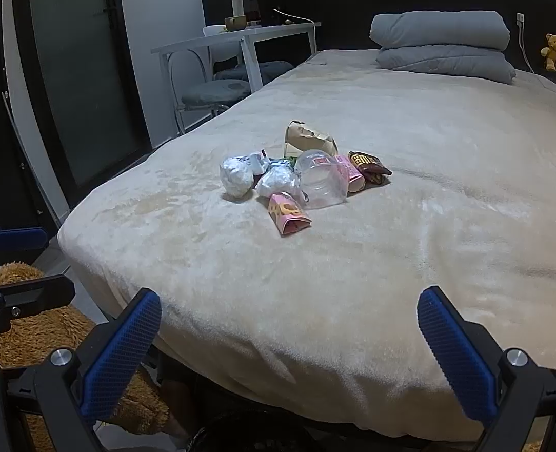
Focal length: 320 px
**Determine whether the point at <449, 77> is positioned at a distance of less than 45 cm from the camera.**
no

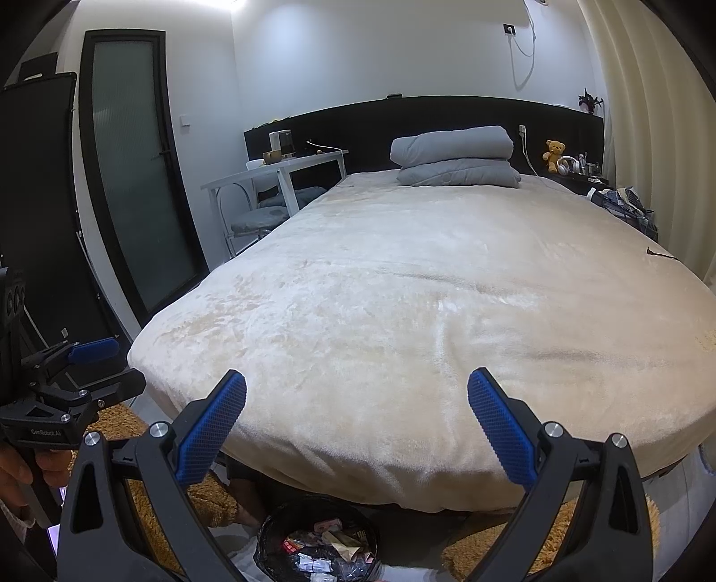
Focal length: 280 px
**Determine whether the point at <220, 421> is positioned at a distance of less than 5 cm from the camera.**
no

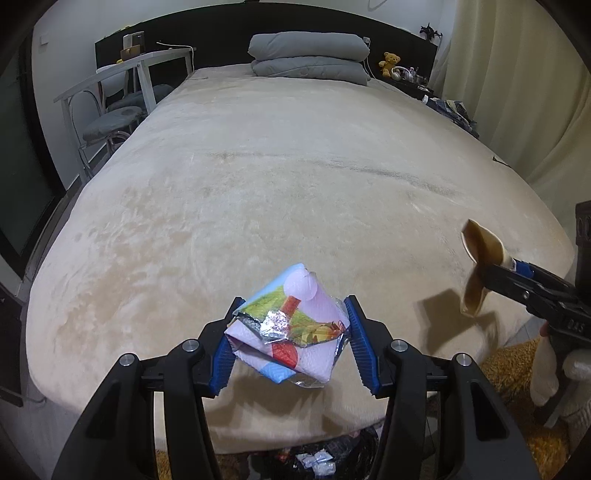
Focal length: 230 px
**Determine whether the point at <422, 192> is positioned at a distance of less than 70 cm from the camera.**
yes

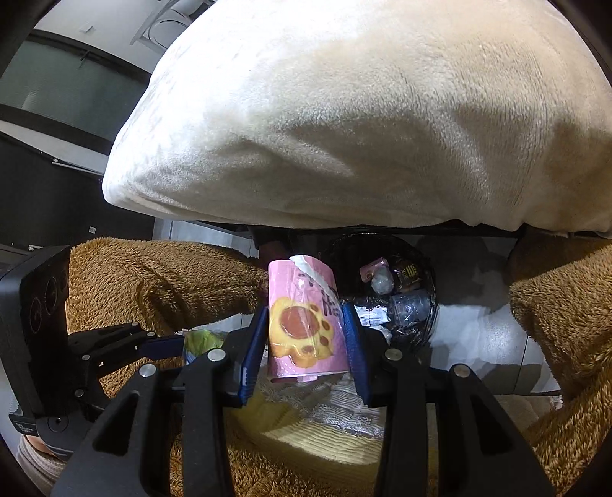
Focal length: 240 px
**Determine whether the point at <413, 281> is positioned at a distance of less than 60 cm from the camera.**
yes

